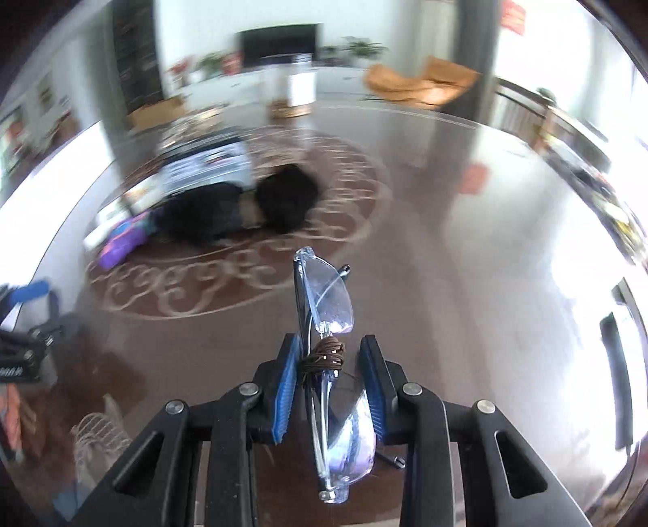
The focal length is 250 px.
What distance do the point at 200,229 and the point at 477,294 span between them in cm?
20.3

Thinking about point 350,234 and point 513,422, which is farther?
point 350,234

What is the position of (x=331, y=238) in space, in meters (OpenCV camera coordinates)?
(0.003, -0.031, 0.185)

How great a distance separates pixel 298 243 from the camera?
0.598 feet

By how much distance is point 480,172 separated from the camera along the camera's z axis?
10.99 inches

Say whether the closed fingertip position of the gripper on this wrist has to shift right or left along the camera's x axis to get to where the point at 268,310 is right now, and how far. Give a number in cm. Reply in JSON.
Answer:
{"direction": "left", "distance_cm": 3.7}

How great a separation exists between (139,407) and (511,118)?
2.623 m

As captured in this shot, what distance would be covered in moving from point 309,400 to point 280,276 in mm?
88

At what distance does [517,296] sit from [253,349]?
0.644 feet

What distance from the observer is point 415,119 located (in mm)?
407

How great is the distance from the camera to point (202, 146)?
228 mm

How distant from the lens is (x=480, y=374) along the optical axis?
0.123 meters

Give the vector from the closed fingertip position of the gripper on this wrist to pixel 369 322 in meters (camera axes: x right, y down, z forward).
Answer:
(0.024, -0.011, 0.015)

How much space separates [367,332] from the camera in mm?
141

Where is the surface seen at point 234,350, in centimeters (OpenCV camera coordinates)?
(-5.3, 4.1, 13.2)

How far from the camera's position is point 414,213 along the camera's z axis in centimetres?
20.9

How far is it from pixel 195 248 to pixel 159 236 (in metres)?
0.051

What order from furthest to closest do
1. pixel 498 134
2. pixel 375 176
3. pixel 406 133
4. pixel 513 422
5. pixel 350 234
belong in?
pixel 498 134
pixel 406 133
pixel 375 176
pixel 350 234
pixel 513 422

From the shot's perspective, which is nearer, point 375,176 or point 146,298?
point 146,298

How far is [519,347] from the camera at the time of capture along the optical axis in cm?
13.2

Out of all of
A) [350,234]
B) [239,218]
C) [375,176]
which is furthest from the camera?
[375,176]

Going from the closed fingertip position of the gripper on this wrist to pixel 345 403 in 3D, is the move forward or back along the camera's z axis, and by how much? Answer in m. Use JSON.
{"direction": "back", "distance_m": 0.022}

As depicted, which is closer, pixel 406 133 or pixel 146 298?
pixel 146 298

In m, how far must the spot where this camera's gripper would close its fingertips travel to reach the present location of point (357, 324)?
0.024

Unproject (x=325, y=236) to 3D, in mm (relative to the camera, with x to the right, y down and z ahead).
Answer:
(-2, -32, 187)

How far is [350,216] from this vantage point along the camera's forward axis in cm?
20.2

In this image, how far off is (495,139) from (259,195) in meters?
0.567
